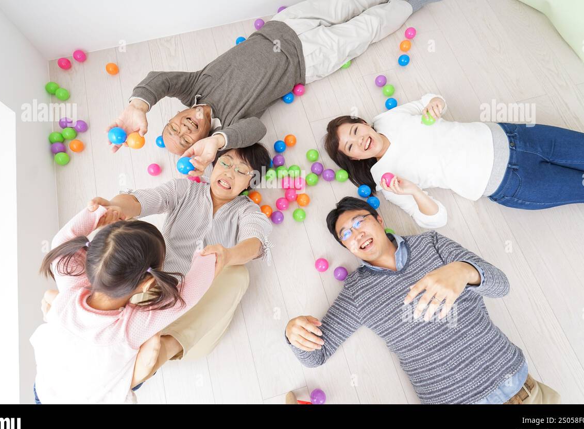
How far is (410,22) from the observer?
84.6 inches

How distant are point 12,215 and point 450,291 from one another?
1527 mm

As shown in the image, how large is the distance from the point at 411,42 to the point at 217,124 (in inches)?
40.9

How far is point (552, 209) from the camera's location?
5.88 feet

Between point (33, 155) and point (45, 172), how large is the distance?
0.09 m

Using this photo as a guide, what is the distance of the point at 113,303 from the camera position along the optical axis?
45.5 inches

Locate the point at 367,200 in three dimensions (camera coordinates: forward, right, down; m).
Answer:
(1.80, 0.31, -0.06)

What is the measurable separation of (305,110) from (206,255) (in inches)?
38.5

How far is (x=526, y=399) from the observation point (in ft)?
4.54

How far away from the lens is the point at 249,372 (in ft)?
5.40

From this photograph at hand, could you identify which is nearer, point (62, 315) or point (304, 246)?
point (62, 315)

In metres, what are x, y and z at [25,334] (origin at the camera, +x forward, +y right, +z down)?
(1.51, -0.93, 0.42)

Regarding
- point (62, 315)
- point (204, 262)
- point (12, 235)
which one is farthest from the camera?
point (12, 235)

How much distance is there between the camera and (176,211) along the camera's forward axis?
1.68 metres

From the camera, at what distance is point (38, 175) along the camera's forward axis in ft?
5.95

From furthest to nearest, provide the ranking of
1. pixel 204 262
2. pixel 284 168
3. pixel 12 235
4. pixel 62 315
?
pixel 284 168, pixel 12 235, pixel 204 262, pixel 62 315

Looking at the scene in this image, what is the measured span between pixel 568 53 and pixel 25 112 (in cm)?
241

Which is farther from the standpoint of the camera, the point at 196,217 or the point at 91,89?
the point at 91,89

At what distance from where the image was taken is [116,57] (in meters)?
2.13

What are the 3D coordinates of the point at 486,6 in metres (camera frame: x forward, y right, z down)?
(2.15, 0.94, -1.01)

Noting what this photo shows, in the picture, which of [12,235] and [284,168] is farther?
[284,168]

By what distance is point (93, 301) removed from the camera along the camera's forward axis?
1.15 m

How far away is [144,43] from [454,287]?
1.84 meters
